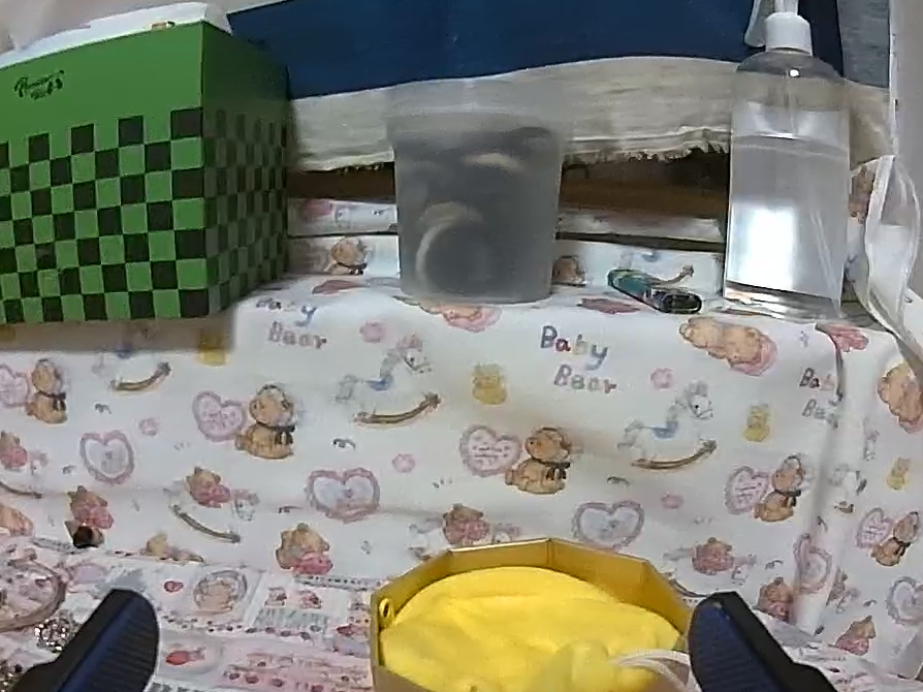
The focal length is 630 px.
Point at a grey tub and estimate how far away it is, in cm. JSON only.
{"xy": [477, 212], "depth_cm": 27.8}
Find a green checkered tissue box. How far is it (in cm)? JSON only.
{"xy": [110, 191], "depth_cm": 24.3}
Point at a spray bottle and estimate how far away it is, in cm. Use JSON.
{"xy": [787, 170], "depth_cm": 28.0}
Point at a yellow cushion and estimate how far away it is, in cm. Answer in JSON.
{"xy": [523, 646], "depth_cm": 24.7}
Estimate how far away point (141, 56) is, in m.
0.22
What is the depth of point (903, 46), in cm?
28.6
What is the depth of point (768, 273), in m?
0.30
